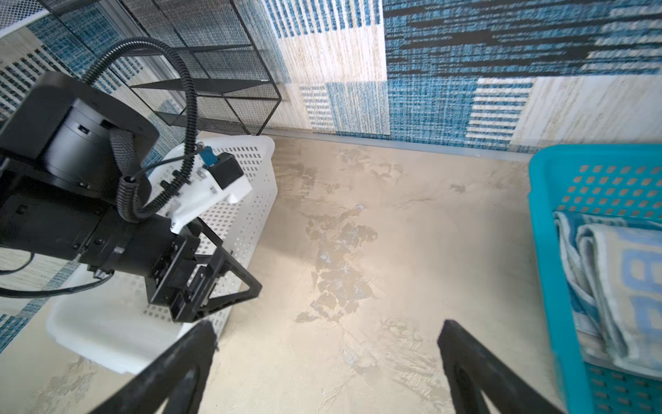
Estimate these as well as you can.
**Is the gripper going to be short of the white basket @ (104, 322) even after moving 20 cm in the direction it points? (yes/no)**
no

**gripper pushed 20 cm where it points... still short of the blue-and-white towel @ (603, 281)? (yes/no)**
no

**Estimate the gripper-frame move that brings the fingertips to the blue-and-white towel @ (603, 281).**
right 26.5 cm, down 7.3 cm and forward 10.2 cm

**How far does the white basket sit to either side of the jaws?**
left 32.4 cm

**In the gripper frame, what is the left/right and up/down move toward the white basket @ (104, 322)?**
left 32.4 cm and down 21.2 cm

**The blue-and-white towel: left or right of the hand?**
right

